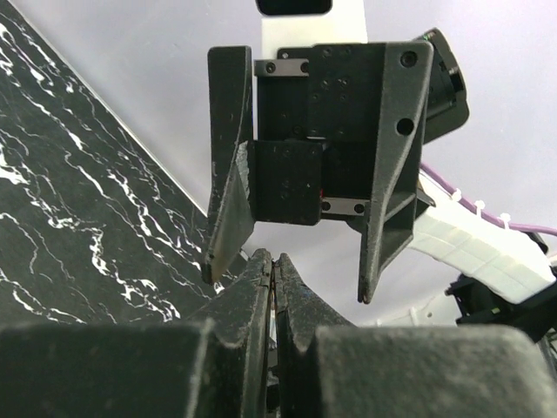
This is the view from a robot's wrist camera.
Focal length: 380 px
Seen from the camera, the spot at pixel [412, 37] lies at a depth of 561 millimetres.
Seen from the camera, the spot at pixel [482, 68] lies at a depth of 563 millimetres.
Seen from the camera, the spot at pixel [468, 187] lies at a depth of 682 millimetres.
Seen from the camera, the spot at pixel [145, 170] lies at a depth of 640 millimetres.
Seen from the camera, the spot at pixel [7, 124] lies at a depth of 463 millimetres.
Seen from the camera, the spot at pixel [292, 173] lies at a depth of 216 millimetres.
